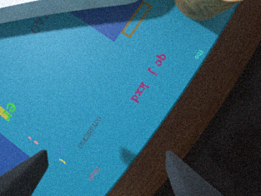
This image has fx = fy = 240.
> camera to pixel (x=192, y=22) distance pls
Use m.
Roughly 0.192 m.
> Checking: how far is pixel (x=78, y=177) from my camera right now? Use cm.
Roughly 21.5 cm.
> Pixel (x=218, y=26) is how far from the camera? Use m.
Roughly 0.192 m.
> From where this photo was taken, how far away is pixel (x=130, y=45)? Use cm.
Roughly 19.6 cm.
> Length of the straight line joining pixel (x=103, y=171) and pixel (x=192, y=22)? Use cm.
Roughly 15.4 cm.
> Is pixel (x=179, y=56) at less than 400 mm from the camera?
Yep.
